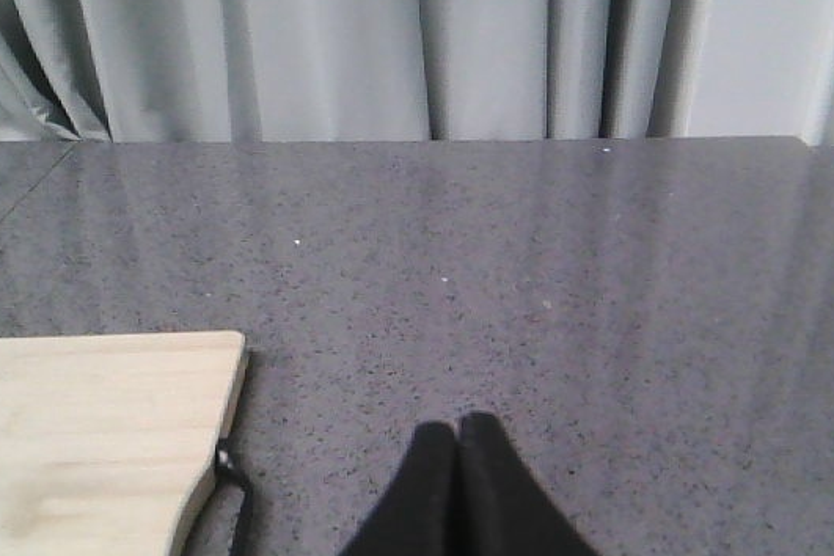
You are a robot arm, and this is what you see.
gap between jaw tips and the wooden board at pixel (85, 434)? I need it in inches.
About 11.9 inches.
